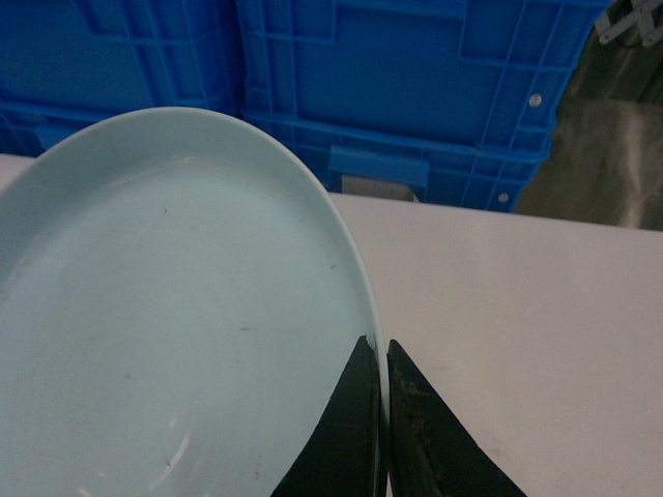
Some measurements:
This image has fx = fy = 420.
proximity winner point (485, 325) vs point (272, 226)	point (272, 226)
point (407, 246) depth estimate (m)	0.38
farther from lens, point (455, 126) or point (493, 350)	point (455, 126)
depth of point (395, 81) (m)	0.38
